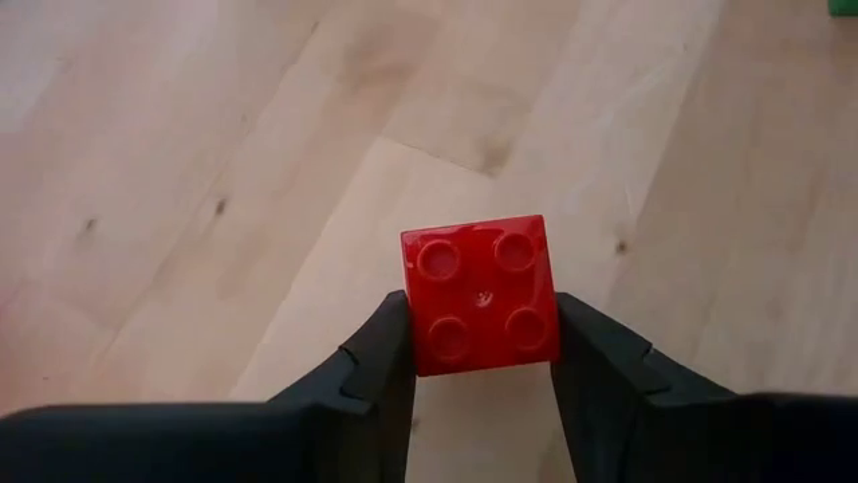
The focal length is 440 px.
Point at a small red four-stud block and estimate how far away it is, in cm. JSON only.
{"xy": [479, 291], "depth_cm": 9.2}
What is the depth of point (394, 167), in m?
0.153
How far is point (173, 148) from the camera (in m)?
0.165
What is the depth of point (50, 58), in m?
0.185
